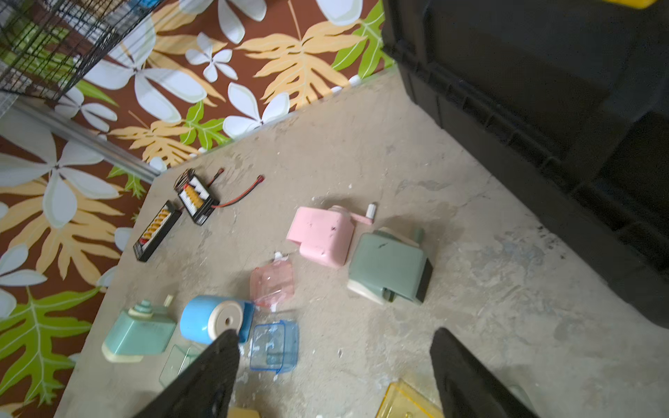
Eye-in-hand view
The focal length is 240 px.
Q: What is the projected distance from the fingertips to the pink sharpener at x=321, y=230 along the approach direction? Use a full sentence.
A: Along where the gripper points, the separation between its tips and the pink sharpener at x=321, y=230 is 0.202 m.
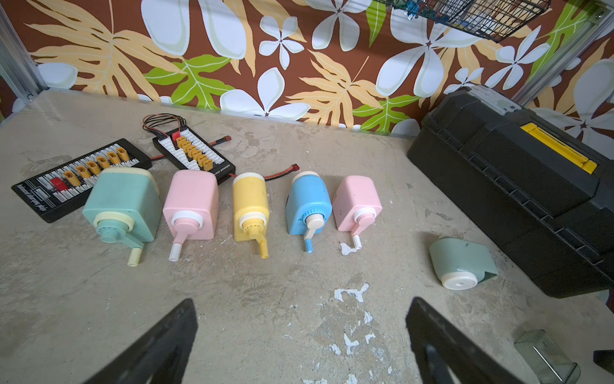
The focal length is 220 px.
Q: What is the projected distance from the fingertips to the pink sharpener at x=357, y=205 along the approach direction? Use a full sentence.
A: Along where the gripper points, the separation between its tips and the pink sharpener at x=357, y=205 is 0.220 m.
